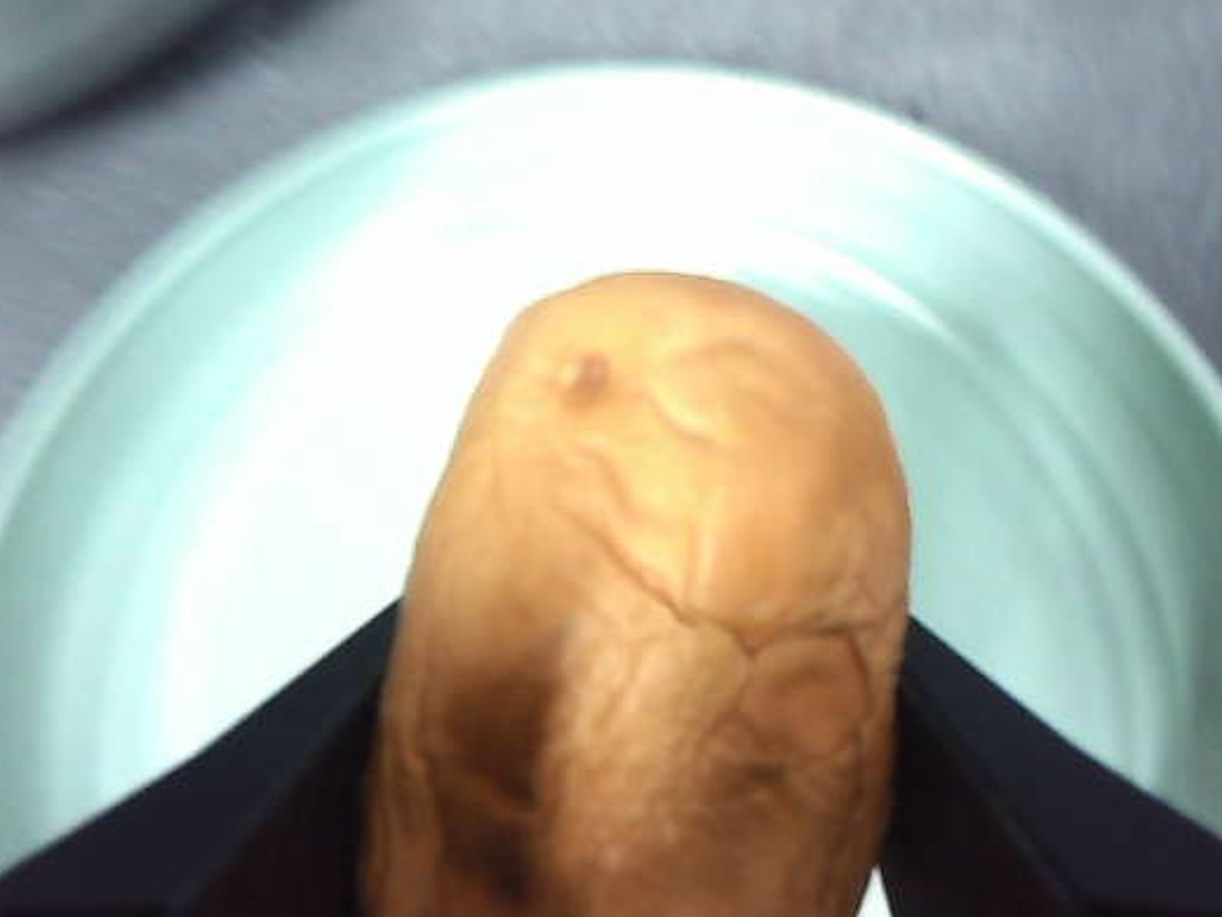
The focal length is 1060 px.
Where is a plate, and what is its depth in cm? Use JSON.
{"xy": [198, 504], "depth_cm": 18.4}
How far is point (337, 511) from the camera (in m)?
0.182
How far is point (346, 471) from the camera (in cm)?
18.4
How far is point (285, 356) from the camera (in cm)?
18.8
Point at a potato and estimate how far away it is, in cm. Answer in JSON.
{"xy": [638, 704], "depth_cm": 8.5}
